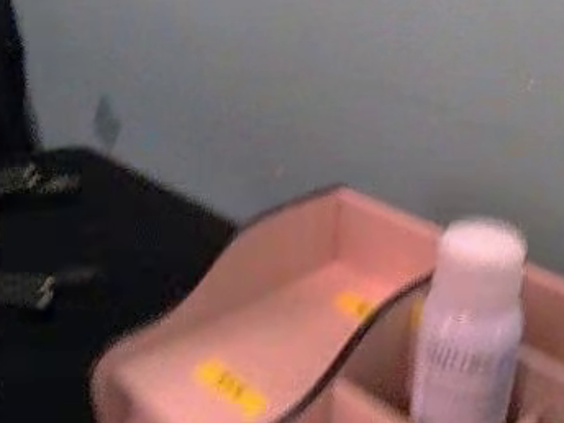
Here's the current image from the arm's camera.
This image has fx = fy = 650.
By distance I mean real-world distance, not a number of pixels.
(1) How far would I have to move to get from point 312,400 to point 212,148 in a straight line? A rough figure will do.
Solution: about 44 cm
(2) How far into the scene is point 420,266, counting from the camera? A rough figure will do.
Solution: about 39 cm
(3) Roughly how far is point 56,187 from point 420,266 in the actual scene? A rough figure will do.
Solution: about 23 cm
